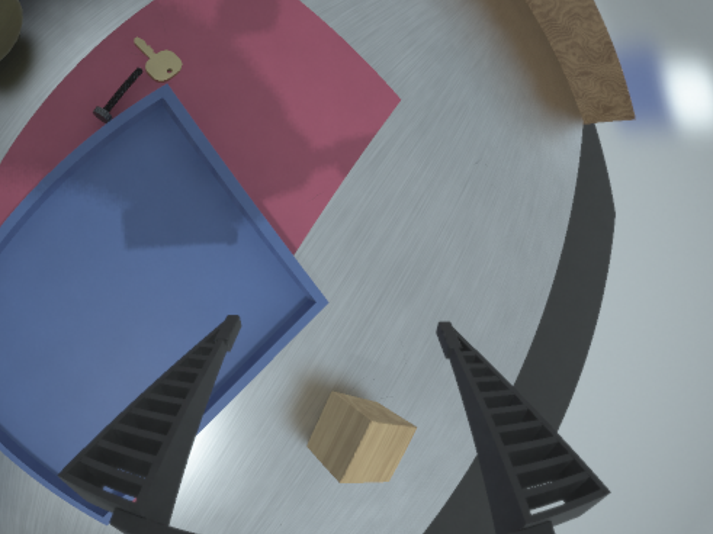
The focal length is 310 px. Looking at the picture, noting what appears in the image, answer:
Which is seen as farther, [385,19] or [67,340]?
[385,19]

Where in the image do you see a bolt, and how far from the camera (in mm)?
[116, 97], 129 mm

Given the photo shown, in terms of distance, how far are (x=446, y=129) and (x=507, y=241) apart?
0.179 metres

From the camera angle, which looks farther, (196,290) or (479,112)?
(479,112)

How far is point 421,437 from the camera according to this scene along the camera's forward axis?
0.324m

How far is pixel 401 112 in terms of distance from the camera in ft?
0.881

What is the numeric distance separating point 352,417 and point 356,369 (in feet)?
0.167

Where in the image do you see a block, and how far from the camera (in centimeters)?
[359,440], 19.8 centimeters

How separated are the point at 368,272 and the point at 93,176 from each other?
21.7 cm

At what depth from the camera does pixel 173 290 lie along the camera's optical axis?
0.168 metres

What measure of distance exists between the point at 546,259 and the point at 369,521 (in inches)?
19.83

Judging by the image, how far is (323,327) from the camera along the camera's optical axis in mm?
237

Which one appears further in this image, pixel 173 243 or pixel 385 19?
pixel 385 19

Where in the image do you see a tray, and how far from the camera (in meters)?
(115,292), 0.146 meters

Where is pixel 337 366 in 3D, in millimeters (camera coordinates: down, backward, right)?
(82, -247, -15)

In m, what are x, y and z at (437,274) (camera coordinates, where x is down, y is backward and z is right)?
(0.008, -0.309, 0.083)

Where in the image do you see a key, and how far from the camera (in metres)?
[159,63], 0.145 metres

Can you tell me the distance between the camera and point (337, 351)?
246 millimetres

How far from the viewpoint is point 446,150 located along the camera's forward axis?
30.7 centimetres

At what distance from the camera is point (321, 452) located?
21.8 centimetres

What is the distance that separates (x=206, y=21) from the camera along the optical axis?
0.523 ft
